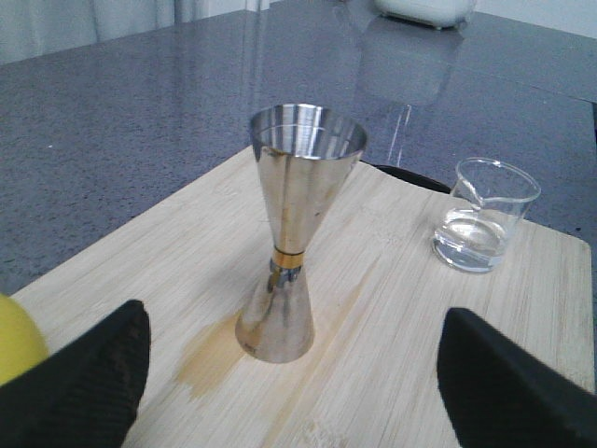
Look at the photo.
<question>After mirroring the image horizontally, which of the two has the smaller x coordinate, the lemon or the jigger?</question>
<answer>the jigger</answer>
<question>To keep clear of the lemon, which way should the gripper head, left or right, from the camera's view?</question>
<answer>right</answer>
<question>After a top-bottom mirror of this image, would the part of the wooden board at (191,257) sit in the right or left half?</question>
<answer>left</answer>
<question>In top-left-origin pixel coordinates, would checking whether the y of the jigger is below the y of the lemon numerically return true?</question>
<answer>yes</answer>
